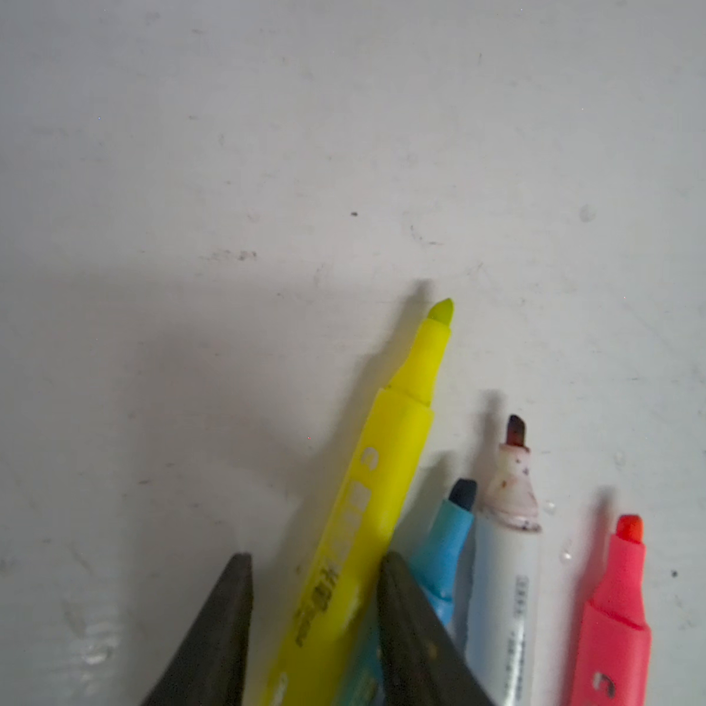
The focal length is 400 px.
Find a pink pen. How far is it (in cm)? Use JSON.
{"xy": [615, 636], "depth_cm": 10.6}
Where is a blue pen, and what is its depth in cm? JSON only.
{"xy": [435, 557], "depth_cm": 9.7}
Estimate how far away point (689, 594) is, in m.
0.123
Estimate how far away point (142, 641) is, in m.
0.094
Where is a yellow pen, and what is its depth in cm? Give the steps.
Location: (317, 648)
Opposite edges: (338, 495), (398, 518)
Apparent size = √((398 - 338)² + (518 - 495)²) = 64 px
True size ≈ 1.5 cm
Depth = focal length × true size / apparent size = 400 × 1.5 / 64 = 9.4 cm
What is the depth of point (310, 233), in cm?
10.2
